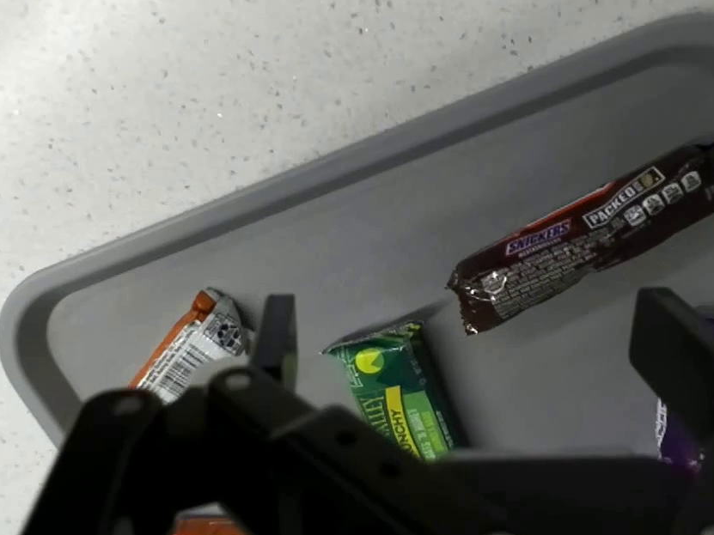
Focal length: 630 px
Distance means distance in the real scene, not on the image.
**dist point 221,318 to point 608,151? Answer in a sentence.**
The straight-line distance between point 221,318 and point 608,151 is 20.3 cm.

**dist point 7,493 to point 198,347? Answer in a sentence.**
The straight-line distance between point 7,493 and point 198,347 is 20.4 cm.

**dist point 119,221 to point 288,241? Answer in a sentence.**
The straight-line distance between point 119,221 and point 288,241 is 8.9 cm.

